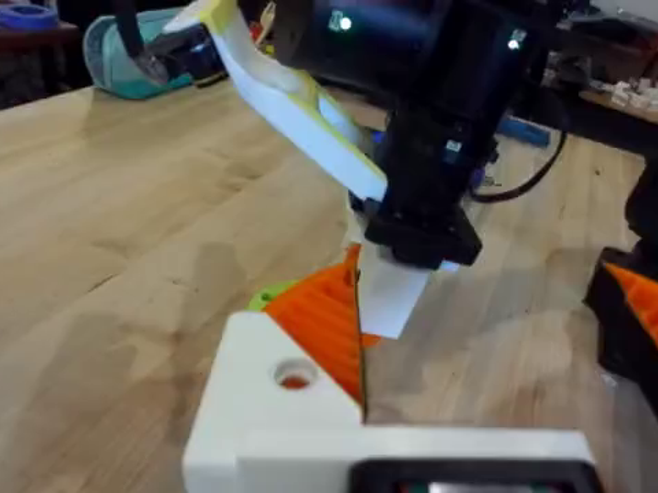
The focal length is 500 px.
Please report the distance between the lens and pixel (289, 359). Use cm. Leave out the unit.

10.8

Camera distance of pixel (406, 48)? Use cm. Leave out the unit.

22.0

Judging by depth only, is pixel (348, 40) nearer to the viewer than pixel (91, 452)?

yes

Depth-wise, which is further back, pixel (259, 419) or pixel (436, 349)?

pixel (436, 349)

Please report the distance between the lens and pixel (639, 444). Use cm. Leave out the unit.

34.2

